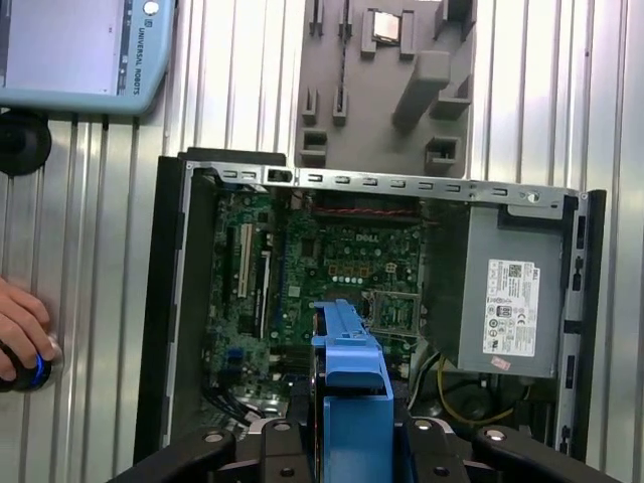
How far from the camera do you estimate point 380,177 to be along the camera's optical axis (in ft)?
1.041

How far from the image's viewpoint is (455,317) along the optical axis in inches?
13.53

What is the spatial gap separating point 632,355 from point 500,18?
0.445m

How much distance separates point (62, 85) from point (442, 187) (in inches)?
18.13

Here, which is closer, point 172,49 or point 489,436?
point 489,436

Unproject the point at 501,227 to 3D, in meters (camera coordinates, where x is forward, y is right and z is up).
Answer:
(0.328, 0.150, 0.015)

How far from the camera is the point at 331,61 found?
0.489 meters

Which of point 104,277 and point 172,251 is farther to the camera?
point 104,277

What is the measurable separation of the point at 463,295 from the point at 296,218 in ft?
0.718

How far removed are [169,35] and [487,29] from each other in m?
0.390

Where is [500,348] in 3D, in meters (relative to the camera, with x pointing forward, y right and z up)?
(0.326, 0.149, -0.084)

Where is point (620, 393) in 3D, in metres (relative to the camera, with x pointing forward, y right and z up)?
(0.480, 0.366, -0.180)

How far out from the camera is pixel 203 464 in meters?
0.097

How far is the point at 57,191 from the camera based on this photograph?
0.505 meters

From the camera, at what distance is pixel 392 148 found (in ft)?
1.591

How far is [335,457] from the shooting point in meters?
0.119

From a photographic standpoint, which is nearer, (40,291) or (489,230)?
(489,230)

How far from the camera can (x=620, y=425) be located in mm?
480

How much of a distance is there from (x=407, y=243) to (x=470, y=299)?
150mm

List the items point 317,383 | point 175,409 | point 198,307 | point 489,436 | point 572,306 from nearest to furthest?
point 489,436, point 317,383, point 572,306, point 175,409, point 198,307

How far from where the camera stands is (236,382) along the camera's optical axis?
47.0 centimetres

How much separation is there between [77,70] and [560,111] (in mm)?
591

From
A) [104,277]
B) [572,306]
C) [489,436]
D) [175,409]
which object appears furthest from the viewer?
[104,277]
